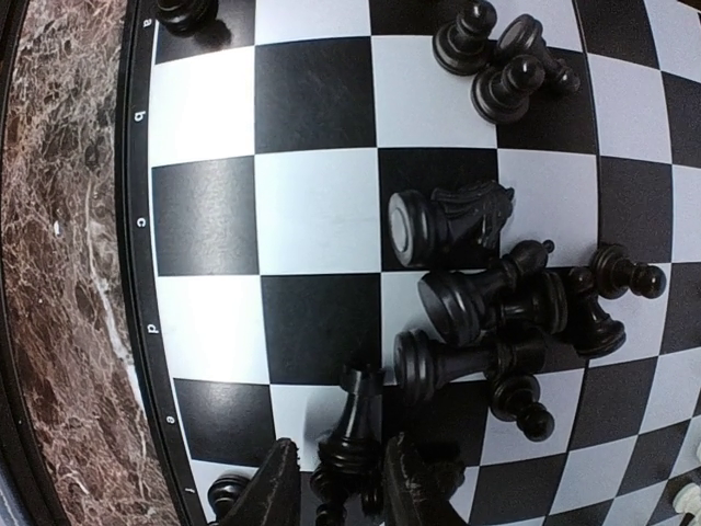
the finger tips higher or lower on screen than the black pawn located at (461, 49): Lower.
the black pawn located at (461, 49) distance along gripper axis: 3.0 centimetres.
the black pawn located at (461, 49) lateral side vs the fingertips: Right.
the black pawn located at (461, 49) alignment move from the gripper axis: Right: 2.9 centimetres, up: 10.0 centimetres.
